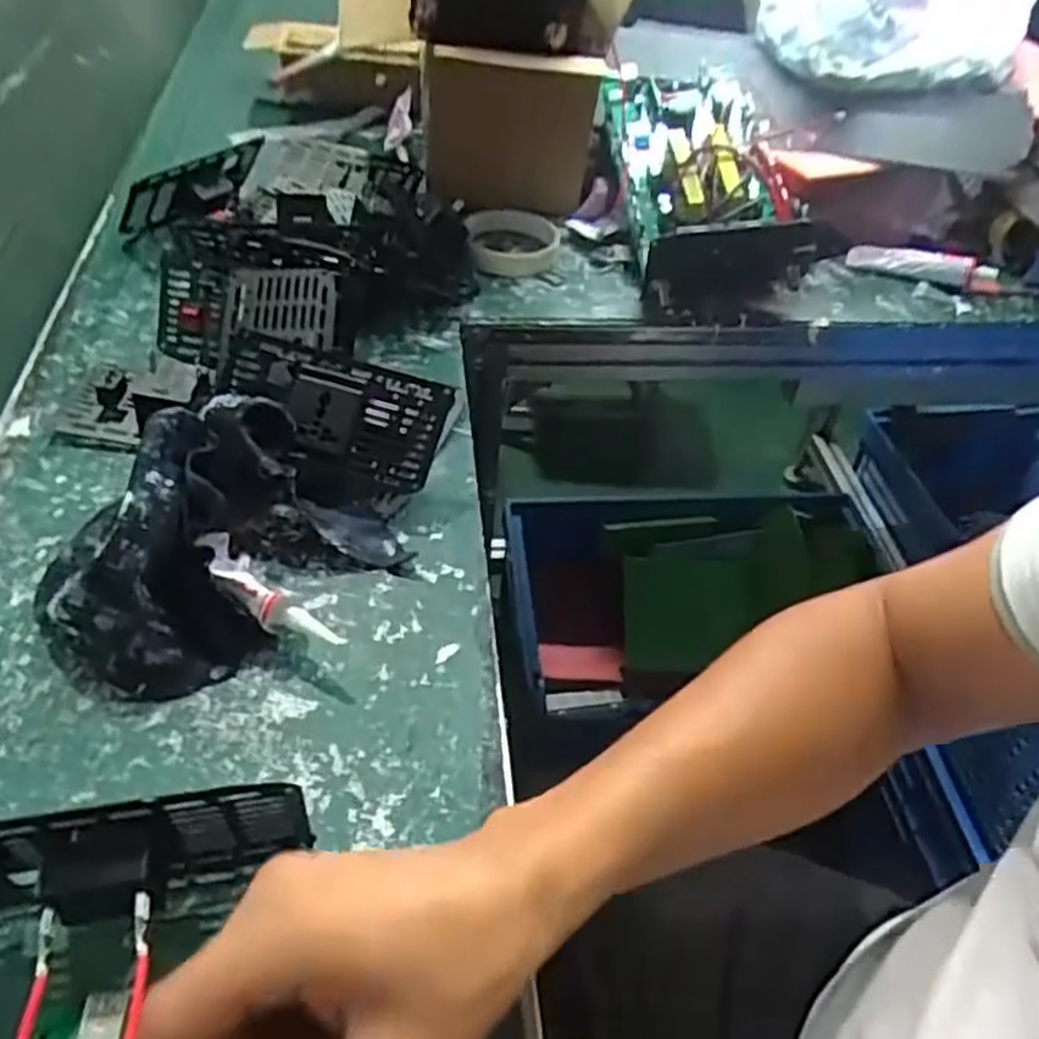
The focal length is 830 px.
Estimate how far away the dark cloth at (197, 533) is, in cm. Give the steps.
Opposite edges: (288, 412), (77, 680)
True span ≈ 17.3 cm
Span in pixels = √((288 − 77)² + (680 − 412)²) = 341 px
Depth = focal length × true span ÷ span in pixels = 830 × 17.3 ÷ 341 = 42.1 cm
